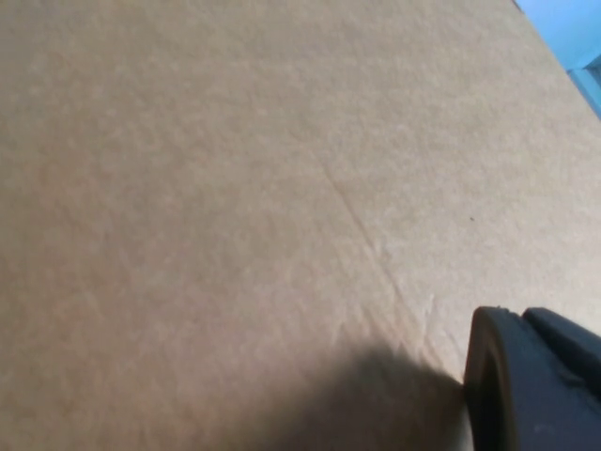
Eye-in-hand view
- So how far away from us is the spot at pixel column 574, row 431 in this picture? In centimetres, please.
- 7.5 centimetres
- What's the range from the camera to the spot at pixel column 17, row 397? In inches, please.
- 3.4 inches
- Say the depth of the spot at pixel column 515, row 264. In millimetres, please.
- 162 millimetres
